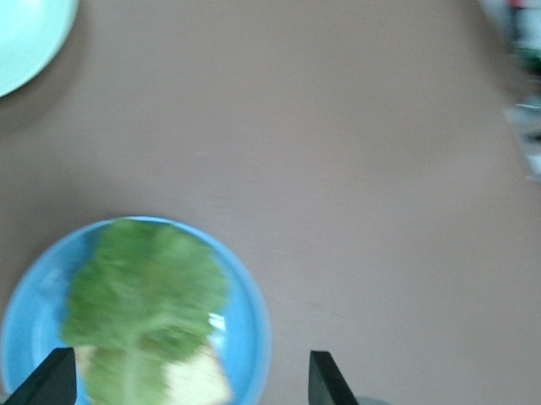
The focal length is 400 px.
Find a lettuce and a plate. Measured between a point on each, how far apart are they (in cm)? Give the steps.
Lettuce: pixel (145, 293), depth ≈ 29.6 cm
Plate: pixel (33, 319), depth ≈ 29.8 cm
Gap across the image ≈ 8.8 cm
Depth gap = 29.8 - 29.6 = 0.2 cm
Total distance = √(gap across the image² + depth gap²) = √(8.8² + 0.2²) = 8.8 cm
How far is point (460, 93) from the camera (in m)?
0.386
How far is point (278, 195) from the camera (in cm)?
35.4
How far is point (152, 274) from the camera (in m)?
0.298
